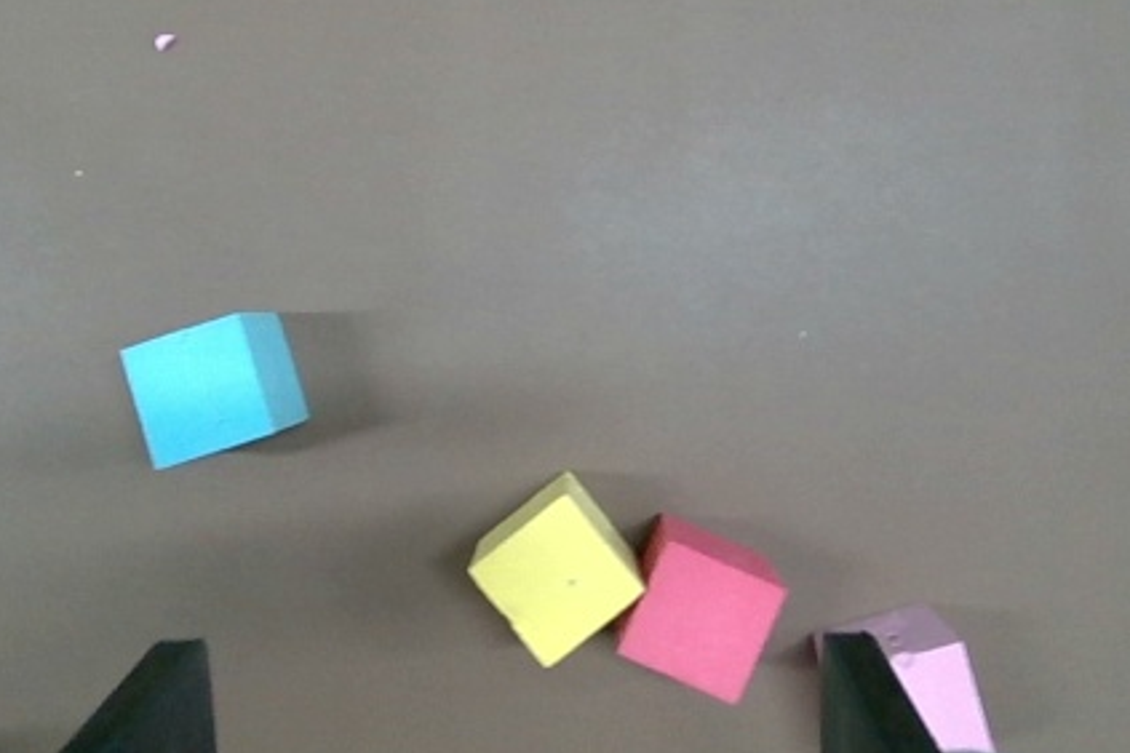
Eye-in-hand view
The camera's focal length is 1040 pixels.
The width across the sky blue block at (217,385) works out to eight centimetres.
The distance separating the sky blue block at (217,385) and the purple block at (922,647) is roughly thirty-five centimetres.
